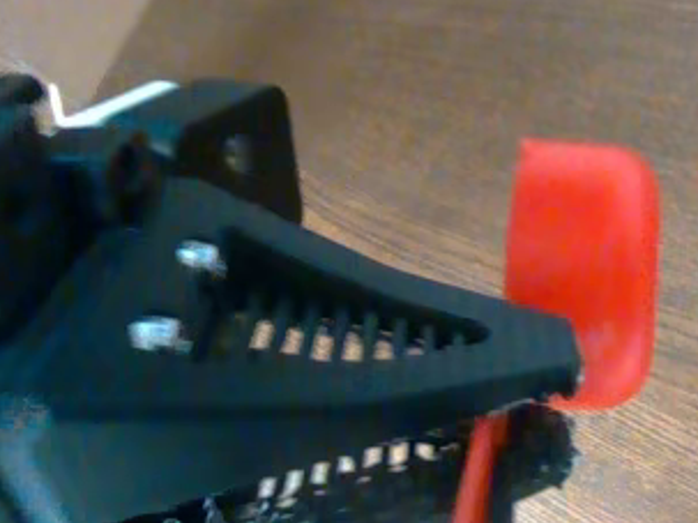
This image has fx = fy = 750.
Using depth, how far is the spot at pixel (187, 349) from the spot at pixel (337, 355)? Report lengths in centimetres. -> approx 2.4 cm
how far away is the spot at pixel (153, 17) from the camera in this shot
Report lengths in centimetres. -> The camera is 71.0 cm from the spot at pixel (153, 17).
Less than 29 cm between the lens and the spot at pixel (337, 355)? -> yes
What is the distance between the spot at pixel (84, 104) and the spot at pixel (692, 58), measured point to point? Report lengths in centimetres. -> roughly 55.7 cm
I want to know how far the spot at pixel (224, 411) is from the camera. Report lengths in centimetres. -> It's 9.9 cm away.
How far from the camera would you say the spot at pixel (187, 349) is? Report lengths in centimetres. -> Roughly 11.3 cm.
